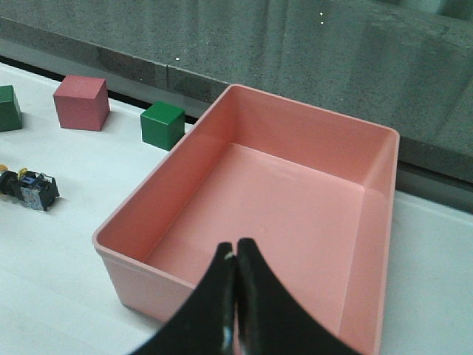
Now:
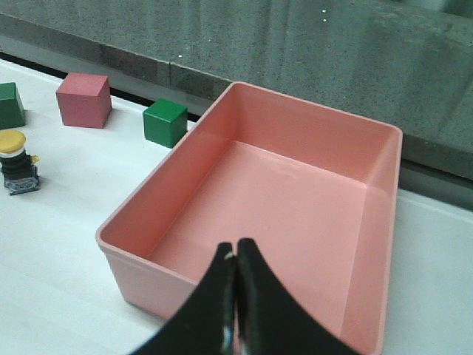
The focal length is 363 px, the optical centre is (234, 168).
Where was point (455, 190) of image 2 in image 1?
[452, 192]
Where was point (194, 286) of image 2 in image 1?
[193, 288]
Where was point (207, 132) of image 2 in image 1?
[204, 134]
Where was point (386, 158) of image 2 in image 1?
[383, 160]
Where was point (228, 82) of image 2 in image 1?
[226, 84]
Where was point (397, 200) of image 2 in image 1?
[395, 202]
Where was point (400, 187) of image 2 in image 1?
[397, 189]
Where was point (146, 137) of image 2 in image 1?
[144, 140]
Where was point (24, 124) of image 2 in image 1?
[21, 127]
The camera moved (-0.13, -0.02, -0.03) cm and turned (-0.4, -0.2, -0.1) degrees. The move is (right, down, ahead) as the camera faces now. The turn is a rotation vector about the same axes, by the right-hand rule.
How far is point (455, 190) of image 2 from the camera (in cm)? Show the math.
Same point in image 1: (452, 192)
Lens distortion: small
With the camera's turn undone = (452, 192) rotated by (0.4, 0.2, 0.1) degrees = (454, 190)
Shift in x = 454 − 455 = -1 px, too small to triangulate
Depth by eye ≈ 51.6 cm
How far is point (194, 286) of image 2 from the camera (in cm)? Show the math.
Same point in image 1: (193, 288)
Lens distortion: small
With the camera's turn undone = (193, 288) rotated by (0.4, 0.2, 0.1) degrees = (194, 285)
Shift in y = 285 − 286 = -1 px, too small to triangulate
Depth by eye ≈ 28.1 cm
